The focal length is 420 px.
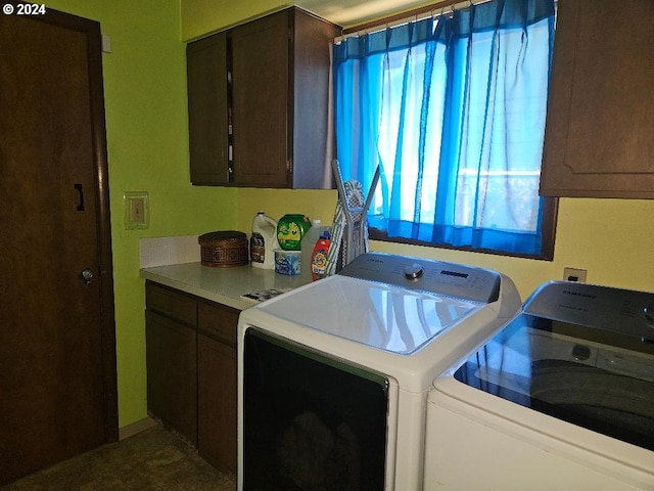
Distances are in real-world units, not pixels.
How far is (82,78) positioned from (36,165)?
0.46m

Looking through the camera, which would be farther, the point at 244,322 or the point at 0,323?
the point at 0,323

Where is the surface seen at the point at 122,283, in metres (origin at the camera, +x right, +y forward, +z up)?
(-1.07, 2.18, -0.20)

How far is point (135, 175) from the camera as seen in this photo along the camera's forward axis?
217 centimetres

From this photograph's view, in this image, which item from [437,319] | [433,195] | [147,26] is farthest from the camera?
[147,26]

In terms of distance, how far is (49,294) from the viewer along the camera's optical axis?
193 cm

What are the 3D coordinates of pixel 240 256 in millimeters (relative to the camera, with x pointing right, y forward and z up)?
(-491, 2373, -61)

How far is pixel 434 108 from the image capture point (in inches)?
67.0

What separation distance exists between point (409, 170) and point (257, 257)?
3.29 feet

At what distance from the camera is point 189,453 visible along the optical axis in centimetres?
215

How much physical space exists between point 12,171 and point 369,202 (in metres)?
1.51

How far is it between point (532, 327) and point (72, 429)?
214 cm

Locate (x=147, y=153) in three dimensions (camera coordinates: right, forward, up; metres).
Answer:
(-0.95, 2.21, 0.49)

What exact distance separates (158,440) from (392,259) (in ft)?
5.54

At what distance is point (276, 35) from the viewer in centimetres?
190

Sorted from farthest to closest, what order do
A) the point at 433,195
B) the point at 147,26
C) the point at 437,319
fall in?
the point at 147,26, the point at 433,195, the point at 437,319

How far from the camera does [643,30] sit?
38.9 inches

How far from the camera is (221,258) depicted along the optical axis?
2.32 m

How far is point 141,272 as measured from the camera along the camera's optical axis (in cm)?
223

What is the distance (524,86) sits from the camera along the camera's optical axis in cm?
147

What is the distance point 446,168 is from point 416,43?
21.2 inches

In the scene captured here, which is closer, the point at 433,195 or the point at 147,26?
the point at 433,195
